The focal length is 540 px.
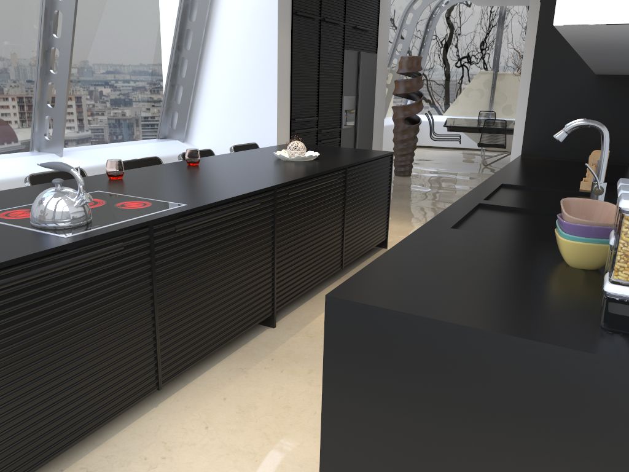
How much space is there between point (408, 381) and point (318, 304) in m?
2.19

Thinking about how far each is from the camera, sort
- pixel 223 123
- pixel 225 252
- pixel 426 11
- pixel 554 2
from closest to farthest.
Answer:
pixel 225 252
pixel 554 2
pixel 223 123
pixel 426 11

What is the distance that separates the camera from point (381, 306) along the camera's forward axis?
4.56 ft

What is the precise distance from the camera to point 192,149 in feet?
11.9

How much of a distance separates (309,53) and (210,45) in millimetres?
1070

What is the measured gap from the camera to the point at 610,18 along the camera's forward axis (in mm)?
1019

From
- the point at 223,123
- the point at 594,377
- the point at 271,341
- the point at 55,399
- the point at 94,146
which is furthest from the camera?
the point at 223,123

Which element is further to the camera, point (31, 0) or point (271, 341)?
point (31, 0)

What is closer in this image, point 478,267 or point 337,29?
point 478,267

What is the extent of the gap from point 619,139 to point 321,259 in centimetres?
260

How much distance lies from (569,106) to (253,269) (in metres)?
3.06

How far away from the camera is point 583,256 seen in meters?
1.68

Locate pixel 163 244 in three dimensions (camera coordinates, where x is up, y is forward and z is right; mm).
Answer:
(-37, 2269, -628)

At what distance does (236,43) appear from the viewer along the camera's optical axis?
18.5 feet

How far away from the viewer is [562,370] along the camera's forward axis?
1208 millimetres

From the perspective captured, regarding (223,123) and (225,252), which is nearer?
(225,252)

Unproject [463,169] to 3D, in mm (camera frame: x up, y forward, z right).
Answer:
(1156, 9536, 2608)

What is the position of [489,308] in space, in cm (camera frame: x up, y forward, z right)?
(-19, 140, 45)

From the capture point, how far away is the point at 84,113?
5.23 m

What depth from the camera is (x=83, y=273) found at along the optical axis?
1.92m

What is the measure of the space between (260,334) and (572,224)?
1.93m

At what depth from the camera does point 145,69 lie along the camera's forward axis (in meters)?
5.64

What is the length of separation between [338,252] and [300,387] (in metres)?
1.45
